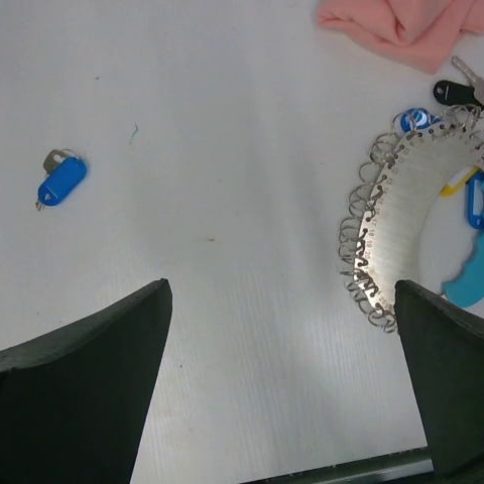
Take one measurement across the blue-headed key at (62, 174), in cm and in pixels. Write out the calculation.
Real span ≈ 4.7 cm
Edge pixels: (57, 204), (68, 150)
Span in pixels = sqrt((68 - 57)^2 + (204 - 150)^2) = 55 px
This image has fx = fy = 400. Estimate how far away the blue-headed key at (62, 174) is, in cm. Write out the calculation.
Depth = focal length * real span / span in pixels = 400 * 4.7 / 55 = 34.2 cm
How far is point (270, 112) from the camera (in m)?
0.334
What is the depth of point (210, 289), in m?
0.330
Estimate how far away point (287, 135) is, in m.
0.333
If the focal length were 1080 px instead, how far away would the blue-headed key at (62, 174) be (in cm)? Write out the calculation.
Depth = focal length * real span / span in pixels = 1080 * 4.7 / 55 = 92.3 cm
